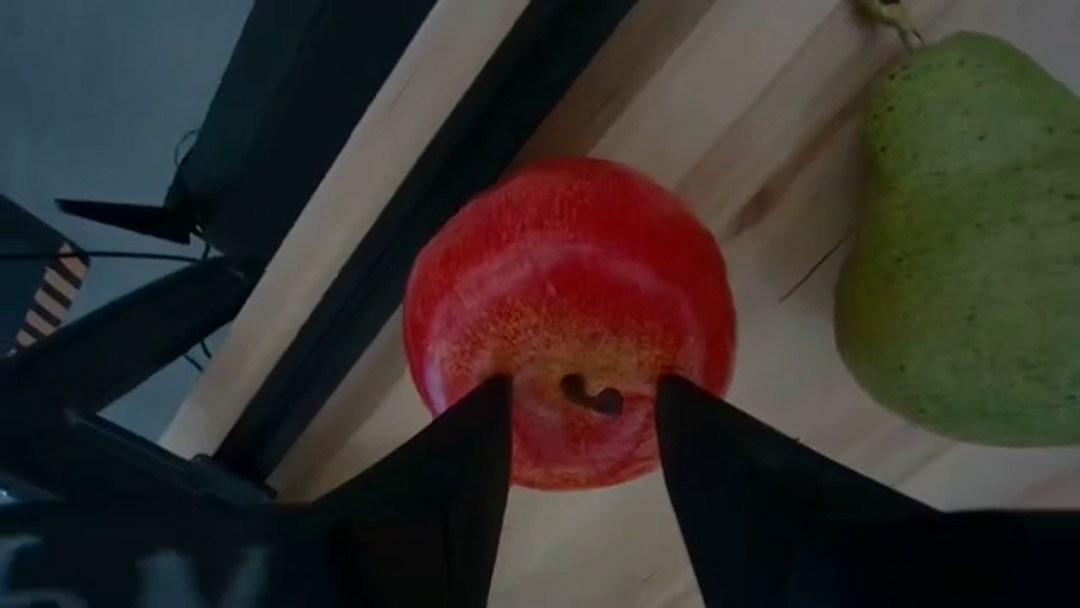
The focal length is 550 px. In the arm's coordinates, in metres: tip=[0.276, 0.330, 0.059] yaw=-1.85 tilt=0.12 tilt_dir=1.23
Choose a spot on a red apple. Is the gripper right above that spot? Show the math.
Red apple: pixel (567, 313)
Where the gripper would land: (594, 404)
Offset right in the image ≈ -0.006 m
Offset up in the image ≈ 0.020 m
Image right, in the arm's axes = (cos(yaw), sin(yaw)) = (cos(-1.85), sin(-1.85)) = (-0.276, -0.961)
Image up, in the arm's axes = (-sin(yaw), cos(yaw)) = (0.961, -0.276)
Move = offset right × image right + offset up × image up = -0.006 × (-0.276, -0.961) + 0.020 × (0.961, -0.276) = (0.021, 0.000) m
Goal = tip + move = (0.276, 0.330) + (0.021, 0.000) = (0.297, 0.330) m
Length of the move = √(0.021² + 0.000²) = 0.021 m
Lined up (within 0.02 m)? 0.021 ≥ 0.02, so no
